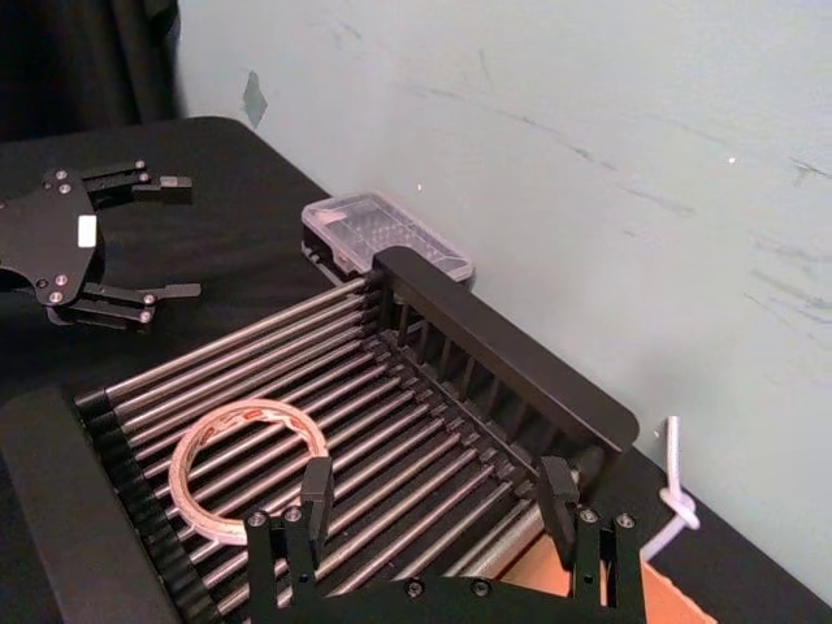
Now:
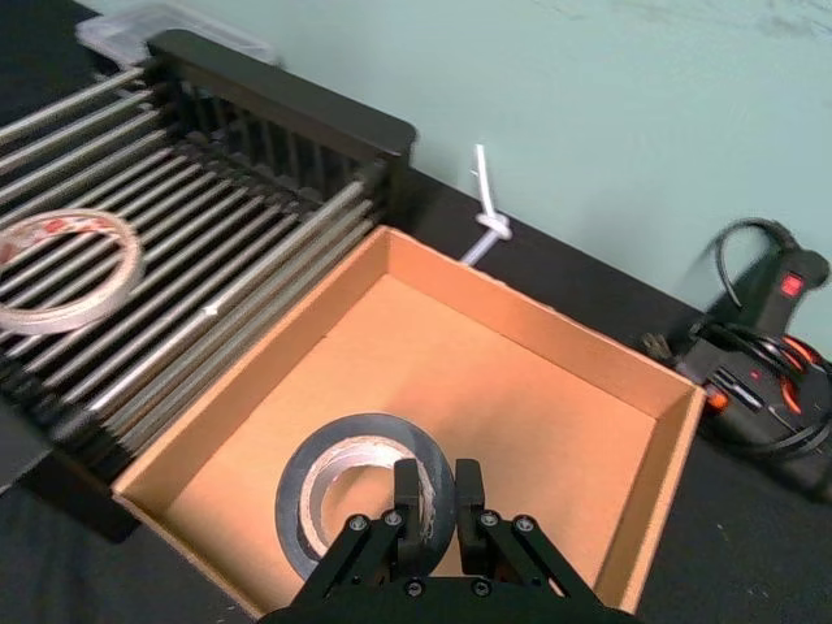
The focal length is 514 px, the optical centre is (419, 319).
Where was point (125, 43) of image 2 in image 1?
[341, 232]
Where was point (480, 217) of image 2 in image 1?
[665, 495]
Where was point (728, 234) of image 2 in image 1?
out of view
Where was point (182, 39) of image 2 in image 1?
[406, 259]
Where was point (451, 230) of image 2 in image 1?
[631, 505]
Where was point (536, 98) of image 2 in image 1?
[761, 401]
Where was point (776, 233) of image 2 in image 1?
out of view
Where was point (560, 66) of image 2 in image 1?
[802, 386]
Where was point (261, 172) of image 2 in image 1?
[446, 391]
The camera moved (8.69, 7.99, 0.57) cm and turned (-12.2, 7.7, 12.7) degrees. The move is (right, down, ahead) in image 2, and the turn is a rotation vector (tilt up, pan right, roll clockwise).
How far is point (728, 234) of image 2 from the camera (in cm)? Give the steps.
Same point in image 1: out of view, so can't triangulate
Depth by eye ≈ 30.2 cm
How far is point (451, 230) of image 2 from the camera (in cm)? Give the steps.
Same point in image 1: (631, 505)
Lens distortion: small
With the camera's turn undone = (631, 505) rotated by (12.2, -7.7, -12.7) degrees = (568, 345)
Disparity in x = 568 - 451 = 117 px
Pixels from centre = 568 - 419 = 149 px
Depth = (focal length * move right - pixels from centre * move ahead) / disparity = (514 * 8.69 - 149 * 0.57) / 117 = (4466.66 - 84.93) / 117 = 4381.73 / 117 = 37.5 cm
